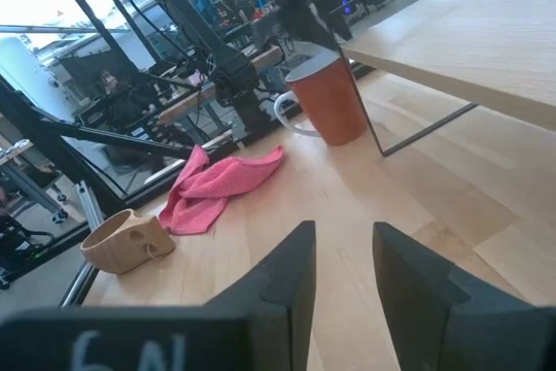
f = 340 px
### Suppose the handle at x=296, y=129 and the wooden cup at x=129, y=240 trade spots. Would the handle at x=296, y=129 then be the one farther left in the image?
yes

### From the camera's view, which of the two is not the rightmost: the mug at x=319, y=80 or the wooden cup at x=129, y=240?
the wooden cup

